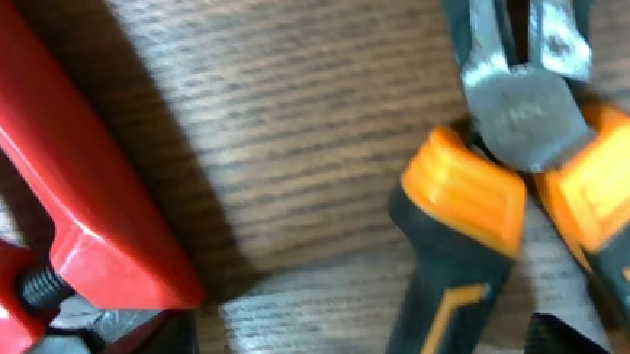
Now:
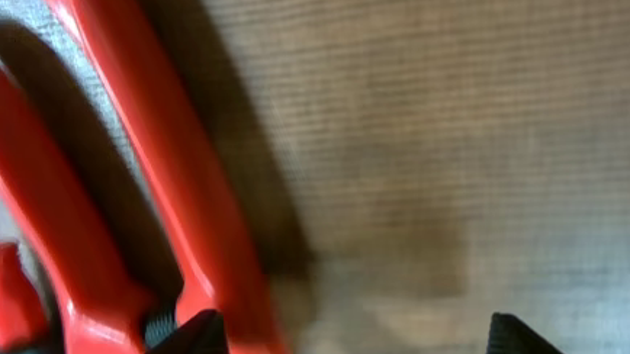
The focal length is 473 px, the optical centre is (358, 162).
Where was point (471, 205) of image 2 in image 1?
[351, 80]
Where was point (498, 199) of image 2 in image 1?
[382, 68]
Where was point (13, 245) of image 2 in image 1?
out of view
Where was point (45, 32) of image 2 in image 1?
out of view
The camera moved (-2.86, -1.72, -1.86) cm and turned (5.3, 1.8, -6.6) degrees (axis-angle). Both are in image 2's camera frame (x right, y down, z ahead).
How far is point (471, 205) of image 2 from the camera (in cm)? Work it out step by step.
Match in image 1: (351, 80)
Lens distortion: small
Without the rotation = (351, 80) rotated by (-5.3, -1.8, 6.6) degrees = (343, 123)
Shift in x = 343 - 471 = -128 px
Pixels from centre = 343 - 358 = -15 px
Depth = (focal length × move right - pixels from centre × move ahead) / shift = (473 × (-2.86) - (-15) × (-1.86)) / (-128) = (-1352.78 - 27.9) / (-128) = -1380.68 / (-128) = 10.8 cm
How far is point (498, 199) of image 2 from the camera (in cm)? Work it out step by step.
Match in image 1: (382, 68)
Lens distortion: small
Without the rotation = (382, 68) rotated by (-5.3, -1.8, 6.6) degrees = (375, 115)
Shift in x = 375 - 498 = -123 px
Pixels from centre = 375 - 358 = 17 px
Depth = (focal length × move right - pixels from centre × move ahead) / shift = (473 × (-2.86) - 17 × (-1.86)) / (-123) = (-1352.78 - (-31.62)) / (-123) = -1321.16 / (-123) = 10.7 cm
